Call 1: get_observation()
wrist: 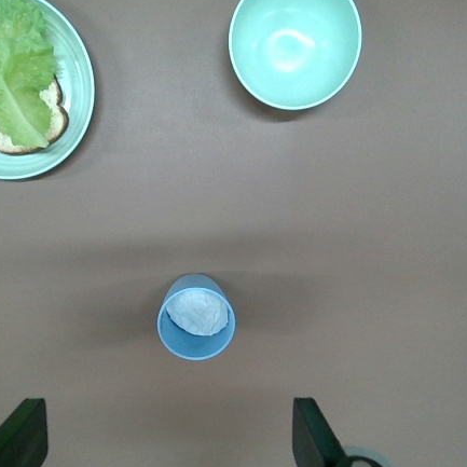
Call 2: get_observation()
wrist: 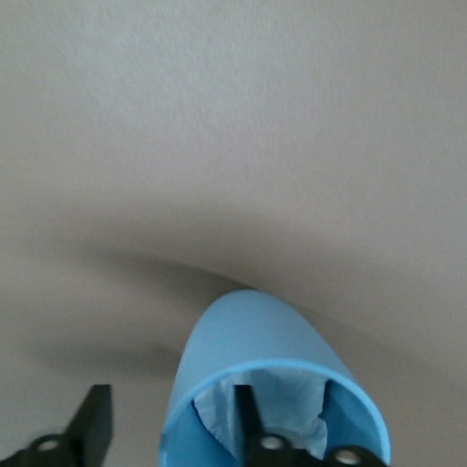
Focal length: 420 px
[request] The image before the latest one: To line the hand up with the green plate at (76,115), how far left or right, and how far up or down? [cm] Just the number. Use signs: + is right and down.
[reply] [-12.9, -18.6]
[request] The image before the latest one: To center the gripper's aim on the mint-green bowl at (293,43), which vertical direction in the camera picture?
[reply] up
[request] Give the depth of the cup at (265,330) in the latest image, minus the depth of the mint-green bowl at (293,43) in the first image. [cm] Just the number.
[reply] -30.0
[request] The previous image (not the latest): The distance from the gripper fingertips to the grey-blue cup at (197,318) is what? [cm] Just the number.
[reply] 31.9
